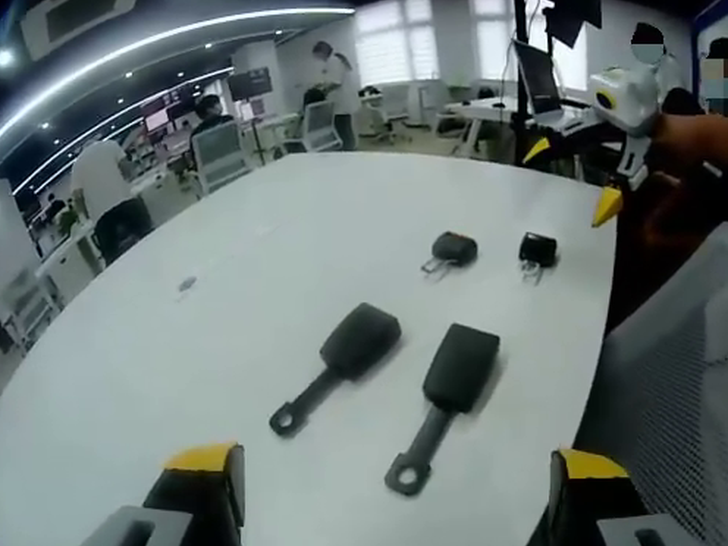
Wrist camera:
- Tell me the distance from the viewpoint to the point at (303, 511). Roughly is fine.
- Approx. 19cm.
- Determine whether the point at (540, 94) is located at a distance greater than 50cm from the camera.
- Yes.
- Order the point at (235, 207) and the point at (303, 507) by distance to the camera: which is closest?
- The point at (303, 507).
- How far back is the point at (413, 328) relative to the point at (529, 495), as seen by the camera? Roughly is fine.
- Approx. 16cm.
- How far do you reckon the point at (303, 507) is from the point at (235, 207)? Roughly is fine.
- Approx. 72cm.
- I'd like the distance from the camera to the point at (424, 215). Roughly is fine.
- Approx. 51cm.
